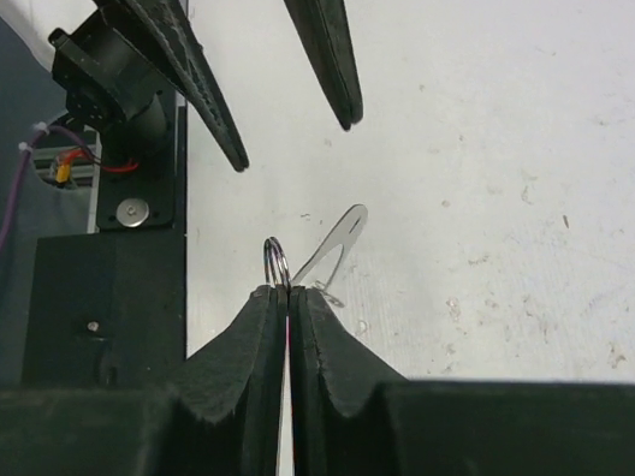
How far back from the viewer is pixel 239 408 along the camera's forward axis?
0.069 meters

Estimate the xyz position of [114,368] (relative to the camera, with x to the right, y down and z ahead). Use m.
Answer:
(-0.164, 0.105, 0.416)

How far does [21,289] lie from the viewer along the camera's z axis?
0.443 meters

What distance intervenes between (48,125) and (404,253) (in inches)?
14.57

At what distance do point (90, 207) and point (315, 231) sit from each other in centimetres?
21.1

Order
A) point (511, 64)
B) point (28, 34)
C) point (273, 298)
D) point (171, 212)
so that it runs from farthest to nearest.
point (511, 64) > point (171, 212) > point (28, 34) > point (273, 298)

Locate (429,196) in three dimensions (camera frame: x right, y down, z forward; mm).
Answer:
(105, -39, 492)

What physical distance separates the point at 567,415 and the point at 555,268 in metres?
0.473

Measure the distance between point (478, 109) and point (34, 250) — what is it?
0.448 metres

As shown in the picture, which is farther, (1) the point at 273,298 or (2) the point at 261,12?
(2) the point at 261,12

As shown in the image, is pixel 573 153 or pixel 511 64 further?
pixel 511 64

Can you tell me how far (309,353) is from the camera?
9.4 cm

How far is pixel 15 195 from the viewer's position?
47.9 cm

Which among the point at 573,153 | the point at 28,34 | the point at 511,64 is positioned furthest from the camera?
the point at 511,64

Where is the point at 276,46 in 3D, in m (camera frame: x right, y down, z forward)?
(-0.046, -0.209, 0.566)

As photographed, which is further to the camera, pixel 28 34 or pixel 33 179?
pixel 33 179

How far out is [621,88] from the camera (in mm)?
552

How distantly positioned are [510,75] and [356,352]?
1.758 feet

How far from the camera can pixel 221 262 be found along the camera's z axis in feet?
1.509

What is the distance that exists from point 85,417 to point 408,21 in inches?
24.38

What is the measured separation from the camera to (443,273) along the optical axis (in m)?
0.461

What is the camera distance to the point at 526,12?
595 mm

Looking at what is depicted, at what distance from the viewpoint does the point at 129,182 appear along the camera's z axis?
0.482m
